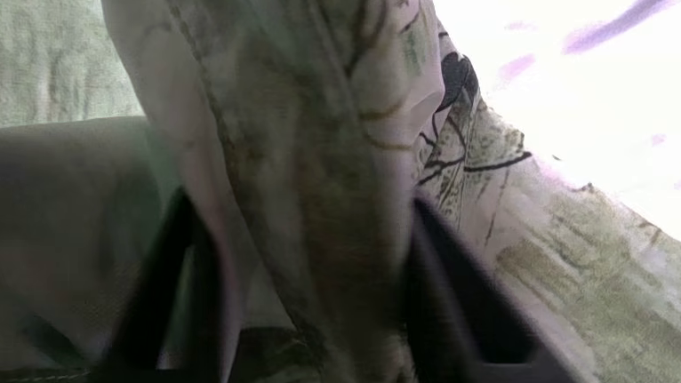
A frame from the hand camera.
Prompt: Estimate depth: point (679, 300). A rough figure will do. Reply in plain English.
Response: The depth of point (679, 300) is 199 millimetres.

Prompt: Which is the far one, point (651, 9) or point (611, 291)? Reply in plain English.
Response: In this photo, of point (651, 9) and point (611, 291), the more distant one is point (651, 9).

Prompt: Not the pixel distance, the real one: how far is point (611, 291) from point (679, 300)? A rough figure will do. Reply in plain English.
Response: The direct distance between point (611, 291) and point (679, 300) works out to 22 millimetres.

